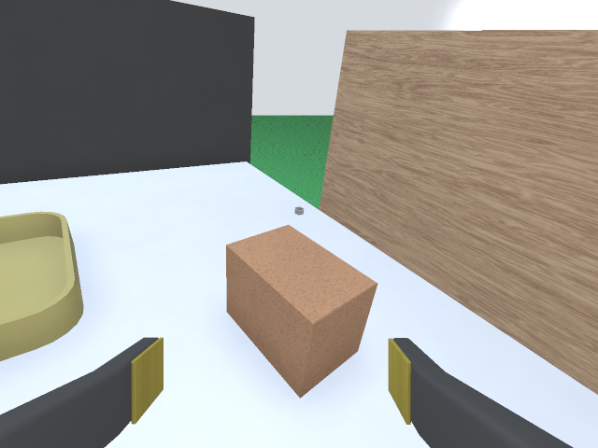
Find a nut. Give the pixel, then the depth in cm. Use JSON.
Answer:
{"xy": [299, 211], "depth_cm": 54.4}

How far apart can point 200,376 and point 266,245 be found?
12.7cm

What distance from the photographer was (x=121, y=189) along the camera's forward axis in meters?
0.564

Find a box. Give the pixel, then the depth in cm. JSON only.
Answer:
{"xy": [297, 303], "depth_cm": 22.4}

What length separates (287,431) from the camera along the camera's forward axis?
227mm

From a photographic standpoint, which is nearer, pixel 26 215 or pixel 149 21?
pixel 26 215

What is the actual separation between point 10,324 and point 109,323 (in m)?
0.072

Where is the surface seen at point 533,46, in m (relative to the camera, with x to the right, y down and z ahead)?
(0.390, -0.297, 0.501)

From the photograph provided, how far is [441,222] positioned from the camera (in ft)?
2.285

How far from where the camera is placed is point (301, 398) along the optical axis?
25.0 cm

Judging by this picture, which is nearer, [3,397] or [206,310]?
[3,397]

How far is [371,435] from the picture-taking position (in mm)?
231

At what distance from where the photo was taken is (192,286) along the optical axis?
0.354 metres

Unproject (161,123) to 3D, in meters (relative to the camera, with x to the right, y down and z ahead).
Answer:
(-0.290, -0.211, 0.632)

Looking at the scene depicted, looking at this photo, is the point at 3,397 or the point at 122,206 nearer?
the point at 3,397

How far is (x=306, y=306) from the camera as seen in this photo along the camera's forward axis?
0.222m

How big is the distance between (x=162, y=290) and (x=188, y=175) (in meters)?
0.379

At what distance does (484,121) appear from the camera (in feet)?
1.911

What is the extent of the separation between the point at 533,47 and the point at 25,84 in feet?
2.755
